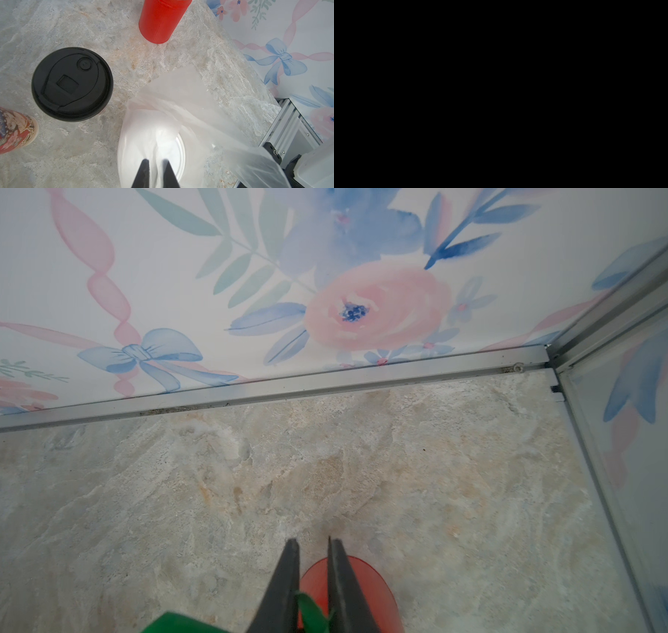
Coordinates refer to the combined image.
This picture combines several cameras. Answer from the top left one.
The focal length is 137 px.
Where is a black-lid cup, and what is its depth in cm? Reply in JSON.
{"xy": [72, 83], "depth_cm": 15.9}
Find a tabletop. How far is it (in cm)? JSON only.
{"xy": [70, 163], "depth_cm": 28.5}
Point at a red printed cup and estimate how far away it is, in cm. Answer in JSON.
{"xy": [4, 131], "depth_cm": 18.3}
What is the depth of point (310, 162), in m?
0.29
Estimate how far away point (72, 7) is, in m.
0.36
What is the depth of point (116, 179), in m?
0.30
